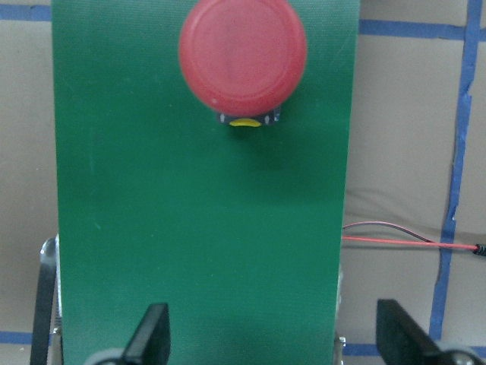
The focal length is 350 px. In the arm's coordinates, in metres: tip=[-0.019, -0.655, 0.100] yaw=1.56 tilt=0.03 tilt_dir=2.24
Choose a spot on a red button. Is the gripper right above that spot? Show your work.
Red button: pixel (244, 47)
Where the gripper would land: (265, 285)
Error right in the image ~ -0.010 m
Error up in the image ~ 0.109 m
Image right, in the arm's axes = (cos(yaw), sin(yaw)) = (cos(1.56), sin(1.56)) = (0.011, 1.000)
Image up, in the arm's axes = (-sin(yaw), cos(yaw)) = (-1.000, 0.011)
Move = error right * image right + error up * image up = -0.010 * (0.011, 1.000) + 0.109 * (-1.000, 0.011) = (-0.109, -0.009) m
Target = tip + move = (-0.019, -0.655) + (-0.109, -0.009) = (-0.128, -0.664) m
Length of the move = sqrt((-0.109)**2 + (-0.009)**2) = 0.109 m
Lined up (within 0.02 m)? 0.109 >= 0.02, so no
